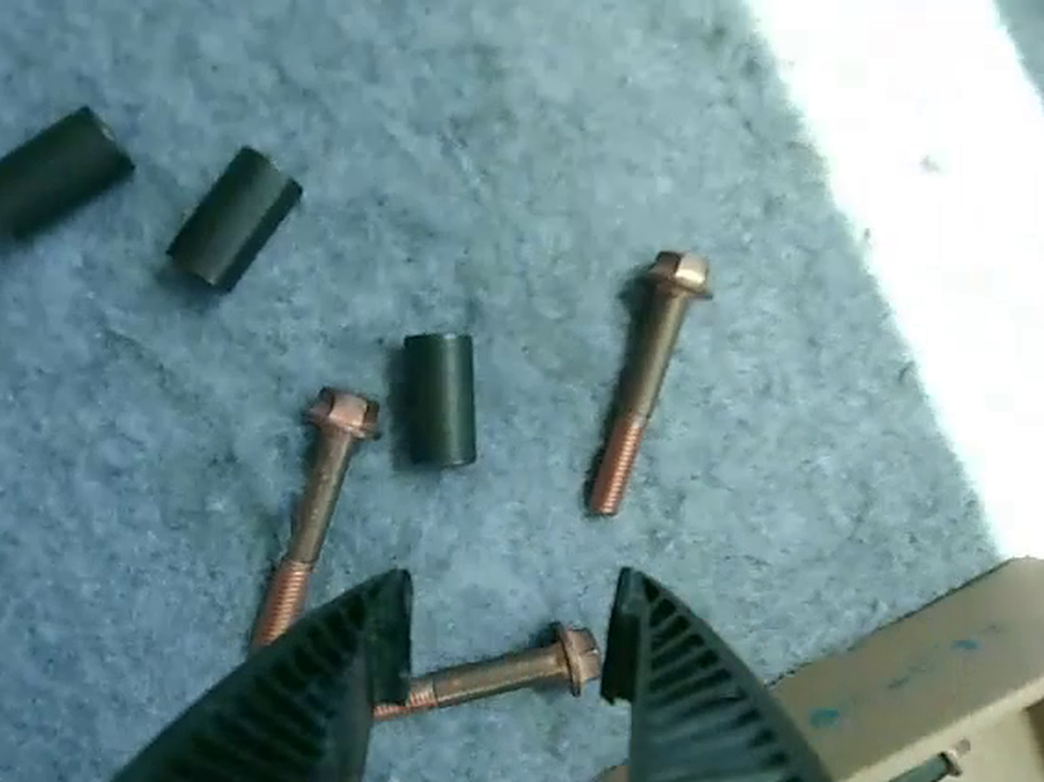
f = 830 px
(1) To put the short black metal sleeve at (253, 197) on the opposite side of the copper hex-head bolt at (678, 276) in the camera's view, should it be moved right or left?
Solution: Right
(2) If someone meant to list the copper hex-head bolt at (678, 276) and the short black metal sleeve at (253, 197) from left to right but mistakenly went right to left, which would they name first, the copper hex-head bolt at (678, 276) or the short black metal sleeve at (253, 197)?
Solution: The copper hex-head bolt
